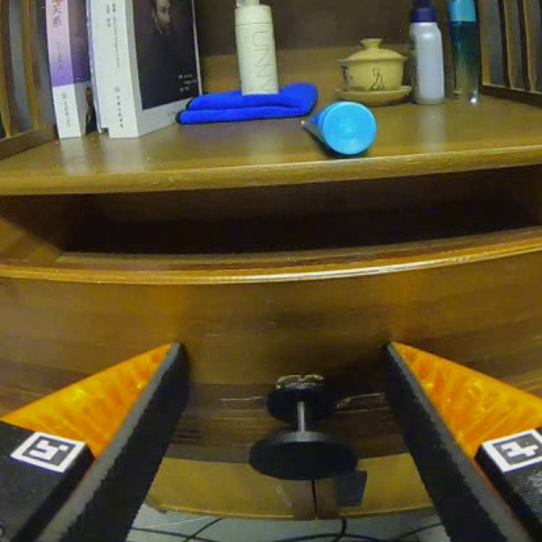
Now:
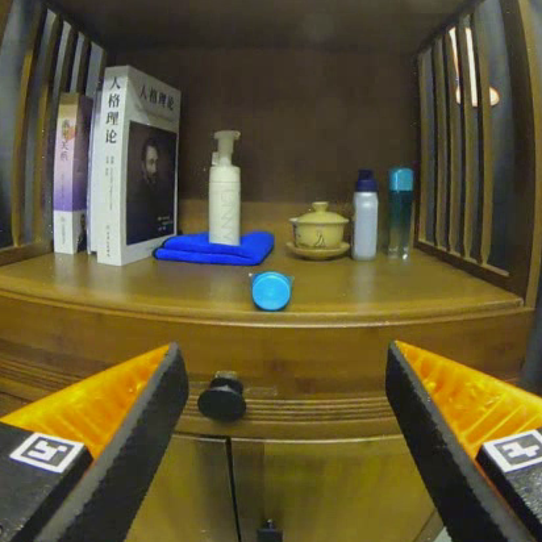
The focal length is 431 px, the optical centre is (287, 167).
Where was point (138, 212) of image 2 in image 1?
[153, 70]
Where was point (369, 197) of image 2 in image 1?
[429, 28]
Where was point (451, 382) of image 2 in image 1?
on the gripper
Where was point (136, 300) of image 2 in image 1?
[161, 168]
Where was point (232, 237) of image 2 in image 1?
[270, 86]
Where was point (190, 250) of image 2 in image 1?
[221, 107]
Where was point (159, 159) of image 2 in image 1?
[173, 8]
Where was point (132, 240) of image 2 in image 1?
[149, 103]
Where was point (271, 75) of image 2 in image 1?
out of view
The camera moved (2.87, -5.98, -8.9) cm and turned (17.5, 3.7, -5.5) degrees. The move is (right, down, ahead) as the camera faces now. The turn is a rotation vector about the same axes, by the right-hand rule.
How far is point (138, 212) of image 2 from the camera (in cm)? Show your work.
In image 1: (153, 70)
Lens distortion: too large to triangulate
Estimated depth ≈ 51.6 cm
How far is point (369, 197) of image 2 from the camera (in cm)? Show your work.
In image 1: (429, 28)
Lens distortion: too large to triangulate
Estimated depth ≈ 56.4 cm
